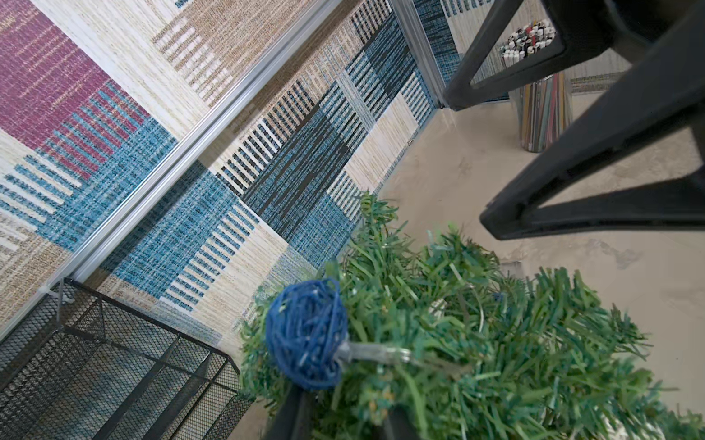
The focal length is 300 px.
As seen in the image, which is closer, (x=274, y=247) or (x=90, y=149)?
(x=90, y=149)

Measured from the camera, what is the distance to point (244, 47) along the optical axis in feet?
1.744

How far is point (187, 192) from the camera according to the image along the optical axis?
51.1 cm

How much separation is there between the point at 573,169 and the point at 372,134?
695 millimetres

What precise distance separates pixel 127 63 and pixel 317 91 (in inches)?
13.19

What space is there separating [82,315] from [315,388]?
1.564ft

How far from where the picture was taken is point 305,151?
2.132ft

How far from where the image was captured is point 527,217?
0.110m

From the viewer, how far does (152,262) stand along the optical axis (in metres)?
0.492

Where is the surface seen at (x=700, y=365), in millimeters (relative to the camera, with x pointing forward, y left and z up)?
(311, -344, -136)

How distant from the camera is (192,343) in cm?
51.7

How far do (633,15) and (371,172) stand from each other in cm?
64.3

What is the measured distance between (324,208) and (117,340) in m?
0.435

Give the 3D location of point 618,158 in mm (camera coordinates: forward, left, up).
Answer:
(86, -73, 16)

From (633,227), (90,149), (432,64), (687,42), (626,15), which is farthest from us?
(432,64)

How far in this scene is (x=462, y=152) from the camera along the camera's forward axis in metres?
0.685

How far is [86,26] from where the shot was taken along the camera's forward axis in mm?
387

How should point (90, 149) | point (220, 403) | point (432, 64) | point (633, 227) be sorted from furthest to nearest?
1. point (432, 64)
2. point (220, 403)
3. point (90, 149)
4. point (633, 227)

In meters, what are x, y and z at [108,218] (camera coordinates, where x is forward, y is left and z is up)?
(0.410, 0.341, 0.002)

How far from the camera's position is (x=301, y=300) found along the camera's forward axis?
0.294ft

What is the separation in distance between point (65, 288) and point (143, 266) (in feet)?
0.362

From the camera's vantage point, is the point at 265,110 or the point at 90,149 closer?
the point at 90,149

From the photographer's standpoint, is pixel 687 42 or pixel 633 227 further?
pixel 633 227
